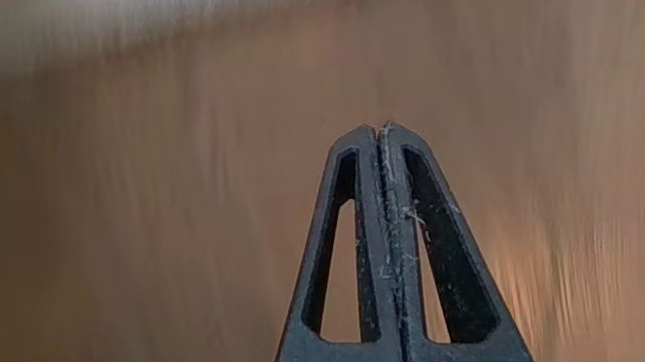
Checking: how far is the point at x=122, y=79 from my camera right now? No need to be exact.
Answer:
Depth: 47cm.
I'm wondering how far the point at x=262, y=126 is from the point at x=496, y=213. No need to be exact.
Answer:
Straight line: 18cm.
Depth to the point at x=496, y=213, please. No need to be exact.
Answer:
Approximately 45cm.
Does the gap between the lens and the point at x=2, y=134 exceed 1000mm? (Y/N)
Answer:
N
